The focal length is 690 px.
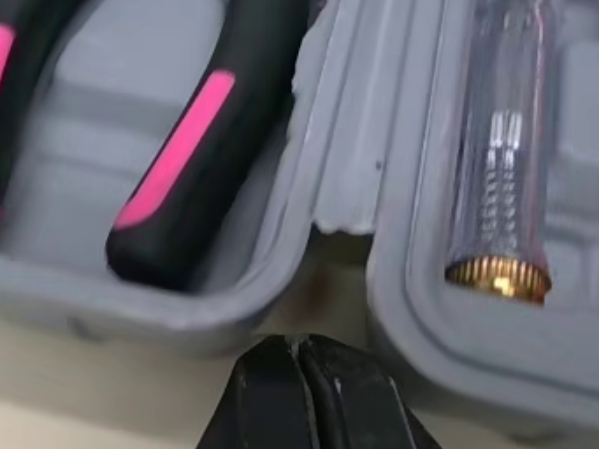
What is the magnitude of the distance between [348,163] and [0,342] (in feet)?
0.180

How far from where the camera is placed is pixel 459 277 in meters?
0.093

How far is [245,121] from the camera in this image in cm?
9.8

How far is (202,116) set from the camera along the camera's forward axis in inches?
3.75

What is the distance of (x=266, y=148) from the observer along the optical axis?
10.2 cm

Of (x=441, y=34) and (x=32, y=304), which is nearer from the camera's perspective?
(x=32, y=304)

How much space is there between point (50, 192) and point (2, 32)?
0.025 metres

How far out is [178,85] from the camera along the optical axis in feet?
0.356

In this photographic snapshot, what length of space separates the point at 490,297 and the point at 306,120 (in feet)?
0.113

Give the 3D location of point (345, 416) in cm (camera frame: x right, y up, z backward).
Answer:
(0.5, -2.0, -7.0)

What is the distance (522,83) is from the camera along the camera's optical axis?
111mm

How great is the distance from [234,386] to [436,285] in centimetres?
2.8

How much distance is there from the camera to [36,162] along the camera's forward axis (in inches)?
4.01

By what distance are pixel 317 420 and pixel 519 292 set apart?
34 mm

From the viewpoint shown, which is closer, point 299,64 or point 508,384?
point 508,384

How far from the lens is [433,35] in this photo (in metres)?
0.104

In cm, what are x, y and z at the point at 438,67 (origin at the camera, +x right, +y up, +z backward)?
(2.0, 2.2, -10.2)

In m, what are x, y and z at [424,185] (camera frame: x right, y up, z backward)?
(0.016, 0.005, -0.093)

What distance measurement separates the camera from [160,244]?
87mm

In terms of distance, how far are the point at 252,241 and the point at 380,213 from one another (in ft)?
0.058
